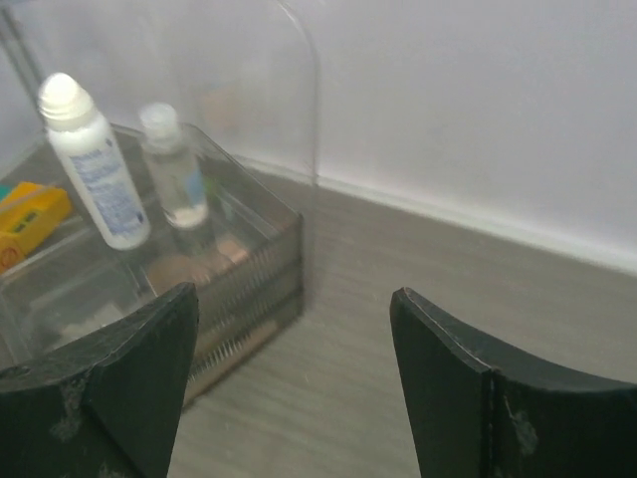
Would the white bottle at pixel <79, 131> appear on the left or right if this photo were shown unmirrored?
Answer:
left
Which side of the lid at pixel <68, 107> would you tap to send it away from the middle of the picture, left or right?
Answer:
right
